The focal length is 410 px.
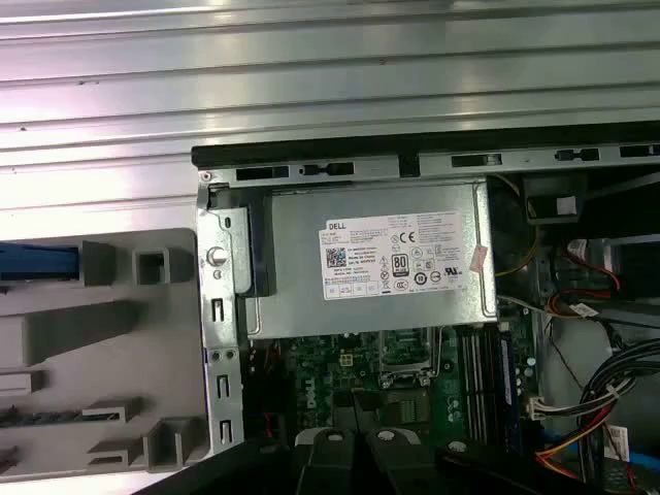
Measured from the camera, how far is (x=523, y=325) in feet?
1.19

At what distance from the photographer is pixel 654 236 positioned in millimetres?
248

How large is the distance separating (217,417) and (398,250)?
0.12 m

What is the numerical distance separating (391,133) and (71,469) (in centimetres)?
41.9

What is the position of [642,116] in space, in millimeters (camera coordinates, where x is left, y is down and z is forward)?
(-305, -132, 391)

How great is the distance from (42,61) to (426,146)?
38.2 cm

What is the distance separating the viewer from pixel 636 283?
10.81 inches

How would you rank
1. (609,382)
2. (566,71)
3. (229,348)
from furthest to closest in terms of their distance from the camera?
(566,71)
(609,382)
(229,348)

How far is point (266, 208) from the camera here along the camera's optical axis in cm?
21.8

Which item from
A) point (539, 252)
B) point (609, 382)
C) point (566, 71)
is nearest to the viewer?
point (609, 382)

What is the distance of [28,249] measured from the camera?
0.910 ft

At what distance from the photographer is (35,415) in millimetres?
351

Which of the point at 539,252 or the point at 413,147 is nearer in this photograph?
the point at 413,147

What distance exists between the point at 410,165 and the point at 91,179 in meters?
0.31

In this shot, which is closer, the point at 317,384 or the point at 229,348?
the point at 229,348

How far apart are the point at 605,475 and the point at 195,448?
12.98 inches

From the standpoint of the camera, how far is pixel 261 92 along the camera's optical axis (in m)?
0.38

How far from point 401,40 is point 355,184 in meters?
0.24

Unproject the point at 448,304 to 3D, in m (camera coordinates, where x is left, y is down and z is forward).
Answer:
(-0.065, 0.028, 0.220)

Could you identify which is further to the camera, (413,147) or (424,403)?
(424,403)

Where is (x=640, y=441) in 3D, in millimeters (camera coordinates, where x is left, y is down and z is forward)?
(-290, 175, 375)

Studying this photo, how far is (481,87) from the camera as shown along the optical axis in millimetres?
389

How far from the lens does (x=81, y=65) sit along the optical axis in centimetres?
38.1
